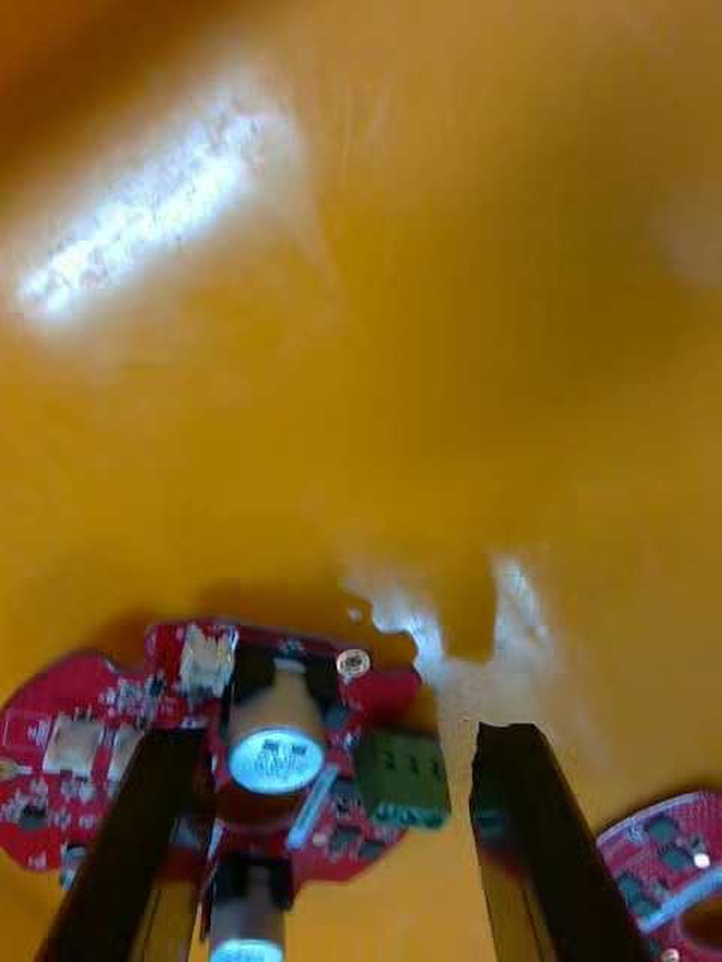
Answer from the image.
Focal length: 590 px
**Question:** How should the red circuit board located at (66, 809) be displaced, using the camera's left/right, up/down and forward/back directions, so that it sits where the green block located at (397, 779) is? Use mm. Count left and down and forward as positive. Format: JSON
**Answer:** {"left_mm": -66, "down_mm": -10, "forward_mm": -7}

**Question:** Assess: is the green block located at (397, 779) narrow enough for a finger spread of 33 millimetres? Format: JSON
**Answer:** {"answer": true}

